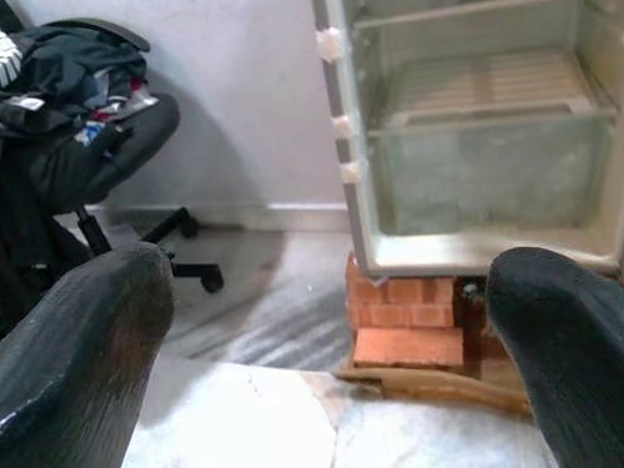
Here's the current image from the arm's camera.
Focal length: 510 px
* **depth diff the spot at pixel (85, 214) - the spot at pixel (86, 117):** 210 mm
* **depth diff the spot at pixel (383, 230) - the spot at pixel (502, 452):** 128 mm
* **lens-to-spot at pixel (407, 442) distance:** 893 mm
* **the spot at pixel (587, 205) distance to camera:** 889 mm
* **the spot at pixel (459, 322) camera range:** 1008 mm
